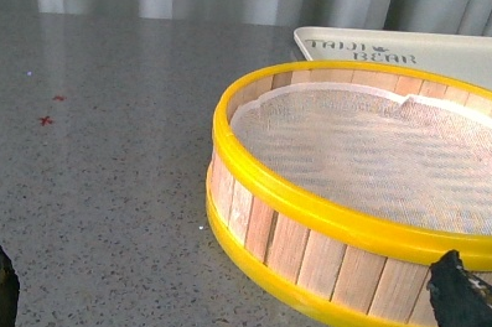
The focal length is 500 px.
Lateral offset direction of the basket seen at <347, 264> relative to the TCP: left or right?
right
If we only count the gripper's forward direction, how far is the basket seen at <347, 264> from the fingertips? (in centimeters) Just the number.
9.9
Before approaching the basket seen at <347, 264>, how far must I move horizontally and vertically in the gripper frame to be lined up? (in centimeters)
7.1 to the right, then 8.1 down
